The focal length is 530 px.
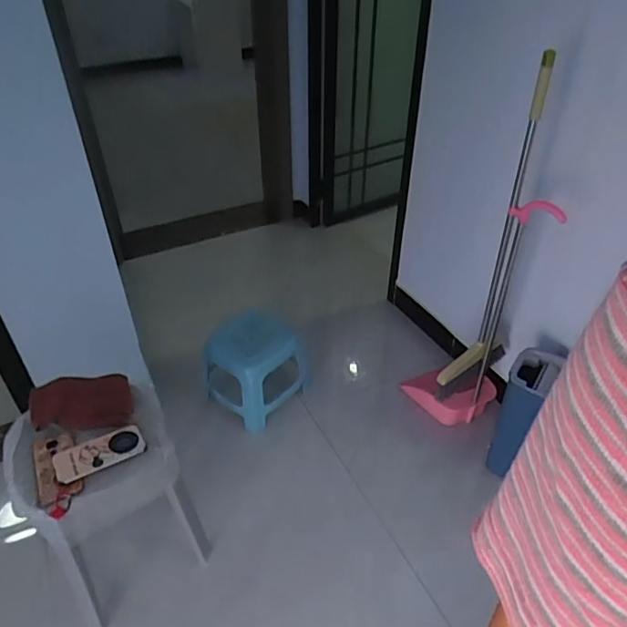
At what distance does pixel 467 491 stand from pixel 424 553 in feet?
0.765

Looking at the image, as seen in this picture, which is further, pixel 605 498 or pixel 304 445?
pixel 304 445

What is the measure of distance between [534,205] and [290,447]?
968 mm

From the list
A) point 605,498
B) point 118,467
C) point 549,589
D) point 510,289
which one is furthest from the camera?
point 510,289

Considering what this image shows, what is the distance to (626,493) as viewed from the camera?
0.649 ft

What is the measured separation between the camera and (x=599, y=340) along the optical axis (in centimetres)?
20.6

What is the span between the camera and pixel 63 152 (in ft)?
4.054

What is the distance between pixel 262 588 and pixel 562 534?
123.3 cm

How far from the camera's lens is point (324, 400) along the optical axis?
1.731 m

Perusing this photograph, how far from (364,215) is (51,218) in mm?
1789

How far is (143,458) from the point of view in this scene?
1036 mm

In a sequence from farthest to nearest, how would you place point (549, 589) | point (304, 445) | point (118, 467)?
point (304, 445) > point (118, 467) > point (549, 589)

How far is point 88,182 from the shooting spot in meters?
1.254

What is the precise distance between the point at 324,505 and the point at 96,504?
0.684 meters

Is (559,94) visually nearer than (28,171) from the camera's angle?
Yes

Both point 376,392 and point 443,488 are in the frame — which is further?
point 376,392

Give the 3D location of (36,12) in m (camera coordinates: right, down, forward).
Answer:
(-0.518, -0.564, 0.984)

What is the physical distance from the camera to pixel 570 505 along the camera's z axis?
22.2 cm

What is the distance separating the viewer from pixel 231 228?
261.7cm

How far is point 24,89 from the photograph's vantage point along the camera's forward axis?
1.137 meters

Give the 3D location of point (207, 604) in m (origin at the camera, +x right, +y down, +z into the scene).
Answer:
(-0.253, 0.693, 1.252)

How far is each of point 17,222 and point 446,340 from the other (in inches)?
56.12

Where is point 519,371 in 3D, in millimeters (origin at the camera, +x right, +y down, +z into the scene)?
(521, 147, 1334)
